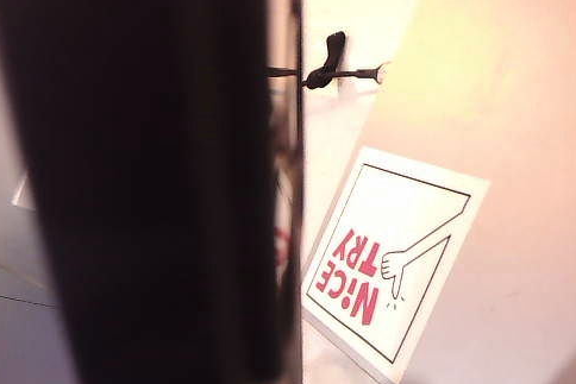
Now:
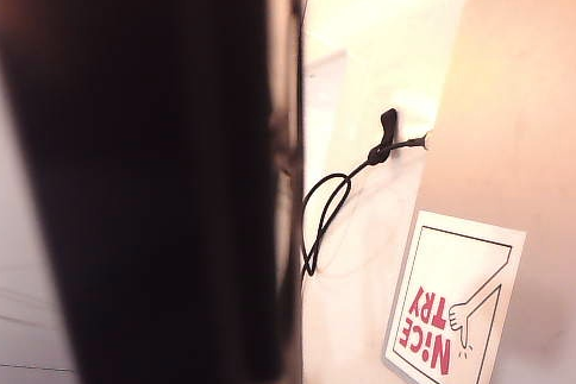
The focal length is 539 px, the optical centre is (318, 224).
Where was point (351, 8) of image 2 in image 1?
out of view
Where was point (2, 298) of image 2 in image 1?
out of view
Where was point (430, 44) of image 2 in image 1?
out of view
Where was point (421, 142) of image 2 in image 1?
[373, 74]
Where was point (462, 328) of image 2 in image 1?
[395, 278]
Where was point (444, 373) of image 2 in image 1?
[365, 324]
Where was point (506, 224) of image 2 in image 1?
[467, 170]
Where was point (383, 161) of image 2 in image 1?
[323, 86]
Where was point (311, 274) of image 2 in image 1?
hidden
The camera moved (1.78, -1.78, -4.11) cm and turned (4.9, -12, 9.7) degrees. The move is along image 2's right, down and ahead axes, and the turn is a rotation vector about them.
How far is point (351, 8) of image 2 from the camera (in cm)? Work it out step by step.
Match in image 1: out of view, so can't triangulate
Depth by eye: about 56.1 cm
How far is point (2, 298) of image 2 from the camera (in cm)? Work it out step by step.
Match in image 1: out of view, so can't triangulate
Depth by eye: about 105.7 cm
